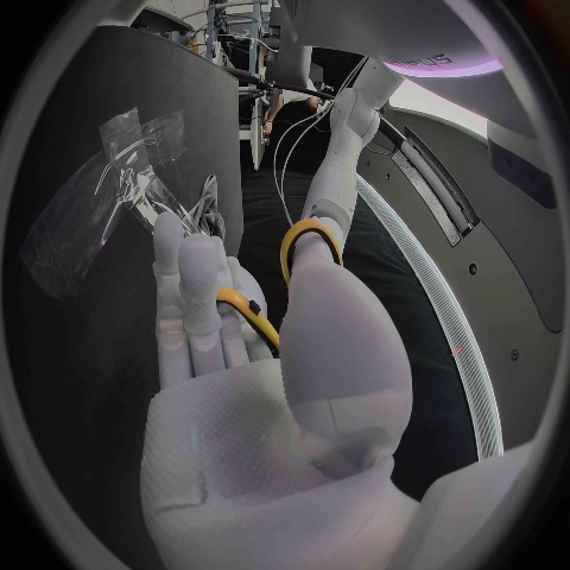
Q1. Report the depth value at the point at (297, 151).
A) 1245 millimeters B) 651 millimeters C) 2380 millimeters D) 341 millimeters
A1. C

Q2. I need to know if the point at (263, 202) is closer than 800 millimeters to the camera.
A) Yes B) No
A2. B

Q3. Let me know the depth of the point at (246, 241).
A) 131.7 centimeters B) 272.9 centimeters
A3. A

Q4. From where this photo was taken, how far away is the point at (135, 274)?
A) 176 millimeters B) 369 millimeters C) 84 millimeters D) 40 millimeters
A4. A

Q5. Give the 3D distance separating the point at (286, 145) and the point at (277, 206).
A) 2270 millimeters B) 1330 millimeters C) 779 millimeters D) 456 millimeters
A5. B

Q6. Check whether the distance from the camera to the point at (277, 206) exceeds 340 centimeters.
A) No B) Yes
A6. A

